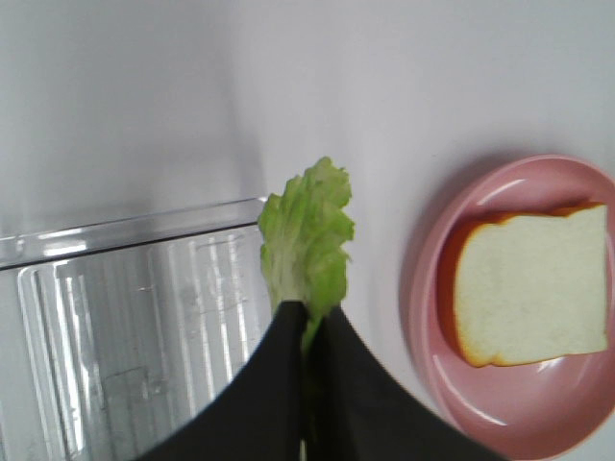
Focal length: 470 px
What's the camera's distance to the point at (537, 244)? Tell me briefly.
Looking through the camera, the point at (537, 244) is about 323 millimeters away.

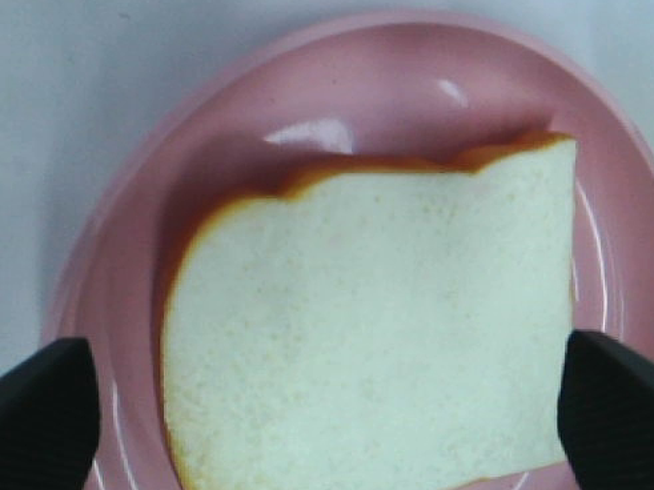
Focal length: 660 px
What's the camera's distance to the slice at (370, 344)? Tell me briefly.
Looking through the camera, the slice at (370, 344) is about 187 millimeters away.

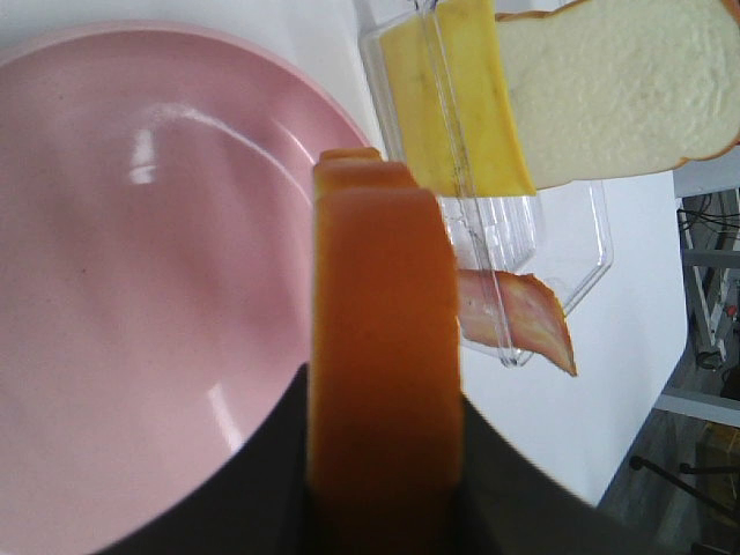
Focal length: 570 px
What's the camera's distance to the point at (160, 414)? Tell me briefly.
Looking through the camera, the point at (160, 414) is about 210 millimeters away.

